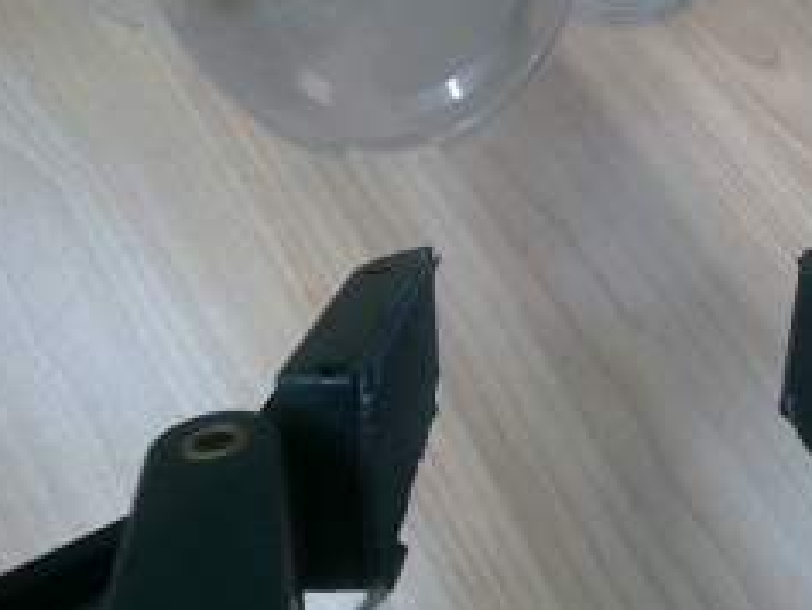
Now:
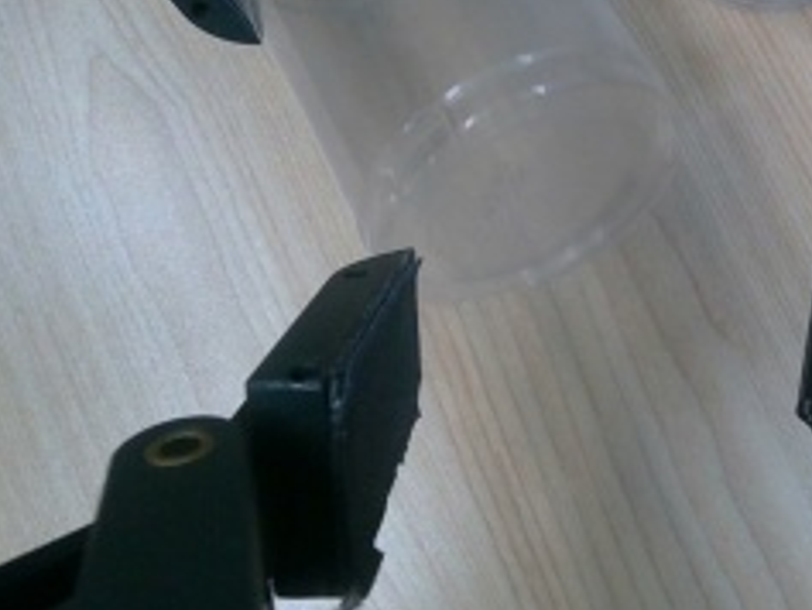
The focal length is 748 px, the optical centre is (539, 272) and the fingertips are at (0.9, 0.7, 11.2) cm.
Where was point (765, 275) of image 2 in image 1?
[670, 266]
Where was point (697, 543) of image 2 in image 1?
[644, 539]
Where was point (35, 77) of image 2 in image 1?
out of view
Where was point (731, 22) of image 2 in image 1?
[601, 39]
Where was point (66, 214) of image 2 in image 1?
out of view
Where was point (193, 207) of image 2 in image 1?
[95, 273]
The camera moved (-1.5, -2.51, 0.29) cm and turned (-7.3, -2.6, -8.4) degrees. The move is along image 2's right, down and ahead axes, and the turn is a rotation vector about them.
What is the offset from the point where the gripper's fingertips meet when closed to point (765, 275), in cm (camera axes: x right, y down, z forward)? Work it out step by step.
Same point in image 1: (670, 266)
Lens distortion: small
With the camera's turn undone = (670, 266) rotated by (7.3, 2.6, 8.4) degrees = (713, 192)
Parallax in y = 192 - 275 = -83 px
Pixels from centre = 192 - 272 = -80 px
Depth = (focal length × move down - pixels from centre × move ahead) / parallax = (748 × (-2.51) - (-80) × 0.29) / (-83) = (-1877.48 - (-23.2)) / (-83) = -1854.28 / (-83) = 22.3 cm
Right of the camera = (x - centre x) × depth / focal length = (765 - 539) × 22.3 / 748 = 6.7 cm
Down from the camera = (y - centre y) × depth / focal length = (275 - 272) × 22.3 / 748 = 0.1 cm
Offset = (right, down, depth) - fingertips = (6.7, 0.1, 22.3) - (0.9, 0.7, 11.2) = (5.8, -0.6, 11.1) cm
Between the fingers? no
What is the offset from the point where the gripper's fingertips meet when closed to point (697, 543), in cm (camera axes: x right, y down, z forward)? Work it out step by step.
Same point in image 1: (644, 539)
Lens distortion: small
With the camera's turn undone = (644, 539) rotated by (7.3, 2.6, 8.4) degrees = (642, 452)
Parallax in y = 452 - 543 = -91 px
Pixels from centre = 452 - 272 = 180 px
Depth = (focal length × move down - pixels from centre × move ahead) / parallax = (748 × (-2.51) - 180 × 0.29) / (-91) = (-1877.48 - 52.2) / (-91) = -1929.68 / (-91) = 21.2 cm
Right of the camera = (x - centre x) × depth / focal length = (697 - 539) × 21.2 / 748 = 4.5 cm
Down from the camera = (y - centre y) × depth / focal length = (543 - 272) × 21.2 / 748 = 7.7 cm
Offset = (right, down, depth) - fingertips = (4.5, 7.7, 21.2) - (0.9, 0.7, 11.2) = (3.6, 7.0, 10.0) cm
Between the fingers? no
